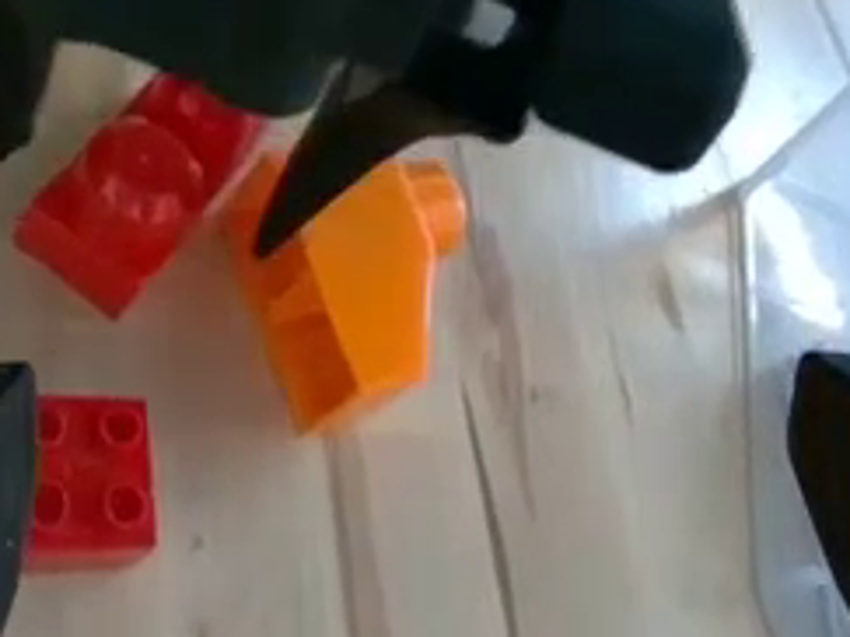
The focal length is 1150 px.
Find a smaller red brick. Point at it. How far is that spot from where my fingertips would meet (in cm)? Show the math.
Where the fingertips would meet: pixel (451, 424), depth: about 10.9 cm
Smaller red brick: pixel (89, 474), depth: about 22.9 cm
Forward = object depth - fingertip depth = 22.9 - 10.9 = 12.0 cm
Right of the fingertips: about -6.1 cm
Down from the fingertips: about 3.0 cm
Straight-line distance = sqrt(forward^2 + right^2 + down^2) = sqrt(12.0^2 + (-6.1)^2 + 3.0^2) = 13.8 cm
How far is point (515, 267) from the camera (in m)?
0.336
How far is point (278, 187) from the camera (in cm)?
25.3
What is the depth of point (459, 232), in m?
0.305
